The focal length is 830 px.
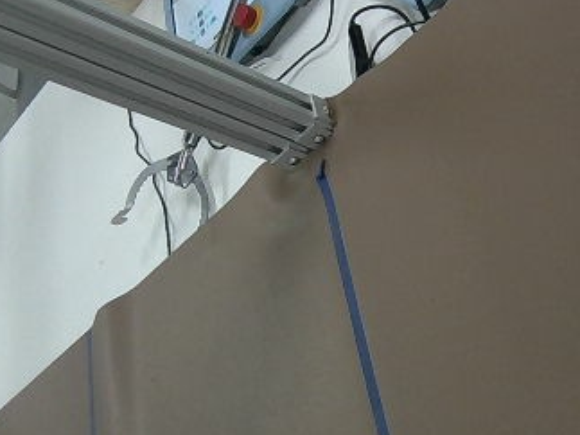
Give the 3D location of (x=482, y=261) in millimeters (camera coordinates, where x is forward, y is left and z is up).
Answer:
(542, -127, -29)

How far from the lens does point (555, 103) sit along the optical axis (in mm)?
524

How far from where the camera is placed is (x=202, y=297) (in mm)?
798

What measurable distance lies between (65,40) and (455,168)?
0.916 feet

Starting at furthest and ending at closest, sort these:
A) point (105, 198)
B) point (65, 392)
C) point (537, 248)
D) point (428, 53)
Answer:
1. point (105, 198)
2. point (65, 392)
3. point (428, 53)
4. point (537, 248)

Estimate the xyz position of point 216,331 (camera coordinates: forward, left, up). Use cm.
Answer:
(76.5, 6.5, -10.3)

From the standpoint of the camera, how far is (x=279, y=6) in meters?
0.96

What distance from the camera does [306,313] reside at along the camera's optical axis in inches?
26.50

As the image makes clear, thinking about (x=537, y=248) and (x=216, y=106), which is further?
(x=216, y=106)

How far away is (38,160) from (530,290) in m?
1.18

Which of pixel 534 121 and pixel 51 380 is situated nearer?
pixel 534 121

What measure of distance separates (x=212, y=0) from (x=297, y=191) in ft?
1.54

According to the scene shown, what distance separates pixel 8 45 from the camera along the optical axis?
56.7cm

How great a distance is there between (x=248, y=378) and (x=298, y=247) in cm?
11.9

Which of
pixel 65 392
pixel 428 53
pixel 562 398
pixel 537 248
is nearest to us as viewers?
pixel 562 398

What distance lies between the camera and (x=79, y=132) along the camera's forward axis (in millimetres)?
1406

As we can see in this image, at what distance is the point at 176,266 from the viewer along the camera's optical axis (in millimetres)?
847

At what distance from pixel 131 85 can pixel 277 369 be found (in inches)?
9.95

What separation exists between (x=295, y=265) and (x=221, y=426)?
0.15 metres

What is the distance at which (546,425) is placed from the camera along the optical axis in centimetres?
47.5

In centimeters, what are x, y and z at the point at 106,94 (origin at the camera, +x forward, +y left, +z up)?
(61.8, 13.2, 8.9)

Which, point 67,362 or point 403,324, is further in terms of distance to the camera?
point 67,362

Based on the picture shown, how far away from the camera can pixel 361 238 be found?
642 millimetres
